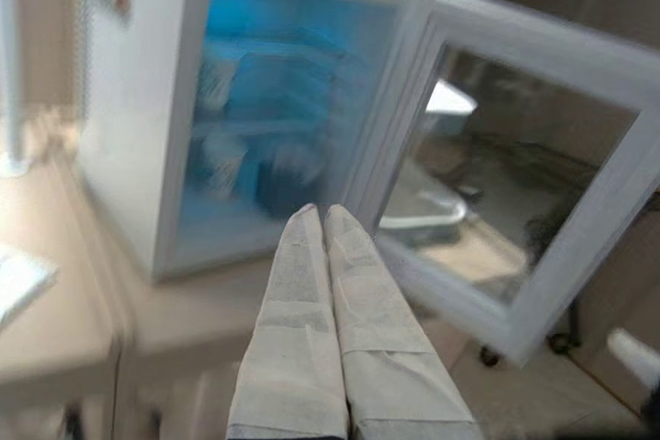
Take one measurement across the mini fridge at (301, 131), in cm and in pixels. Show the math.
Real size: about 78.9 cm
Edges: (83, 84), (641, 206)
Size in the image = sqrt((641 - 83)^2 + (206 - 84)^2) = 571 px
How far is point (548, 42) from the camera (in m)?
0.591
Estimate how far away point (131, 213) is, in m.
0.733
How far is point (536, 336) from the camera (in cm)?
71.0
